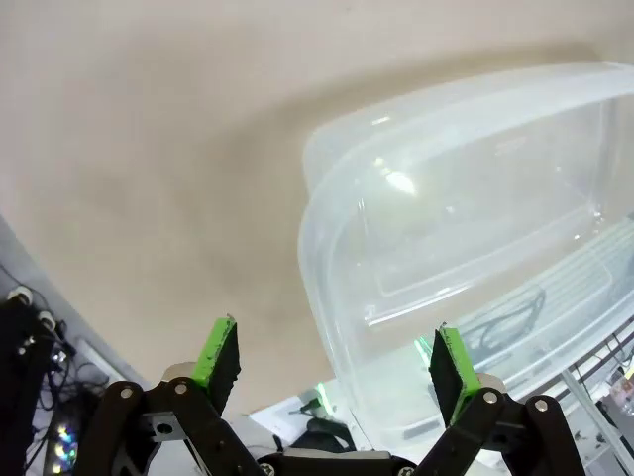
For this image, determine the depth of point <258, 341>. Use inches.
10.3in or so.
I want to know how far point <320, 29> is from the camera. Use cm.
15.9cm.
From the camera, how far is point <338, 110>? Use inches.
I'd say 7.3in.
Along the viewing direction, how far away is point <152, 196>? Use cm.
Maybe 18.4cm.
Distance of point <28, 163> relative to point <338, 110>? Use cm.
Estimated: 17.8cm.
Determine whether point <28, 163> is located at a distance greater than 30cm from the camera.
no
